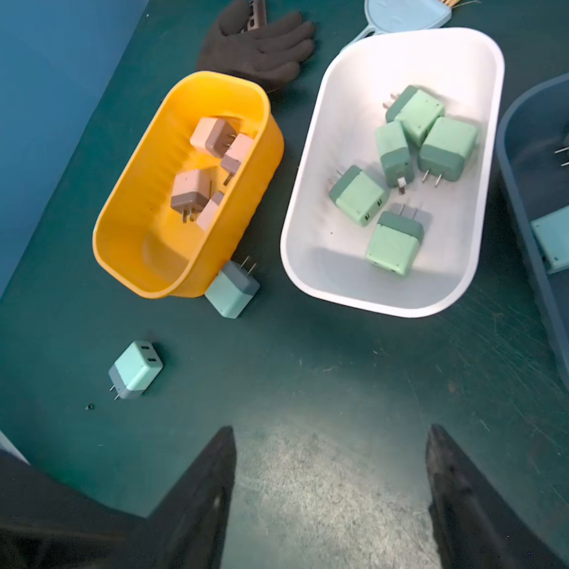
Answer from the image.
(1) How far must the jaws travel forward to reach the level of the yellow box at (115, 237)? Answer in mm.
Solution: 308 mm.
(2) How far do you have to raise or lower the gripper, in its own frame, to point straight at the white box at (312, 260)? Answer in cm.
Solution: 4.7 cm down.
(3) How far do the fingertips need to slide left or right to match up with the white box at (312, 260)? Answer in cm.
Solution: 1.7 cm to the left.
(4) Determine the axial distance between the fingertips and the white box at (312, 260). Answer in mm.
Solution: 231 mm.
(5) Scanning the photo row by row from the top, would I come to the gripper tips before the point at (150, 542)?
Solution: Yes.
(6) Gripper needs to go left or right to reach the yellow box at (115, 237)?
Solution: Left.
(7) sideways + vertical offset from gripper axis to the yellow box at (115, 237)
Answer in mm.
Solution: 264 mm to the left, 54 mm down.
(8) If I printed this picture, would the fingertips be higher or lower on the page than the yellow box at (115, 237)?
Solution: Lower.
